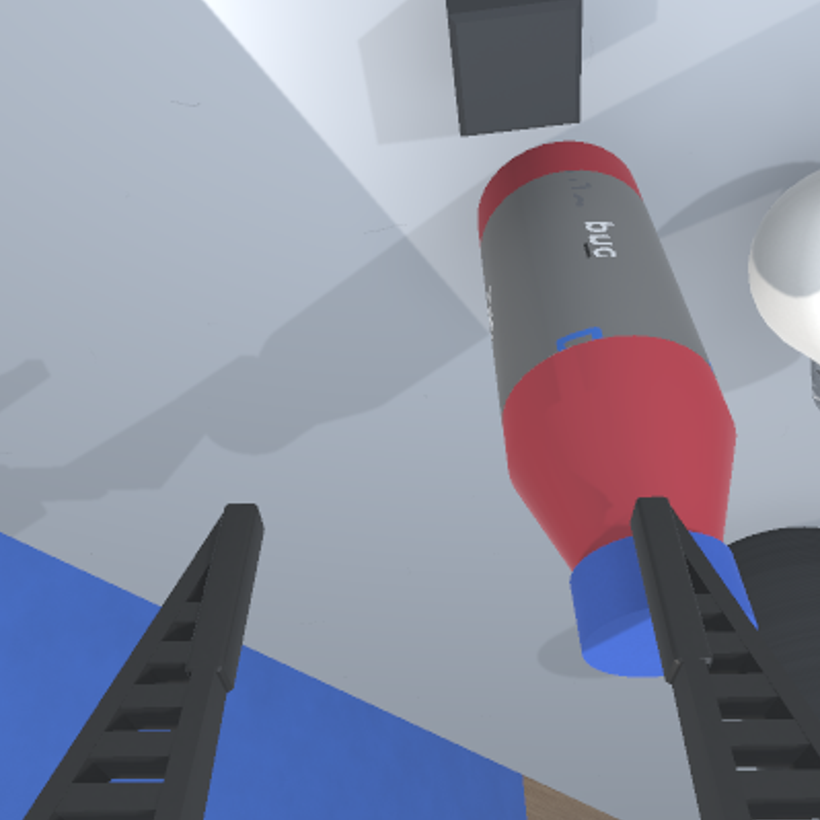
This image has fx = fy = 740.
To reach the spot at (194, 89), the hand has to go left.
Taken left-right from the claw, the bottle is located 0.029 m to the right.
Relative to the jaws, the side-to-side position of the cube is 0.015 m to the right.
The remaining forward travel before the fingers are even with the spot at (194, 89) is 0.112 m.
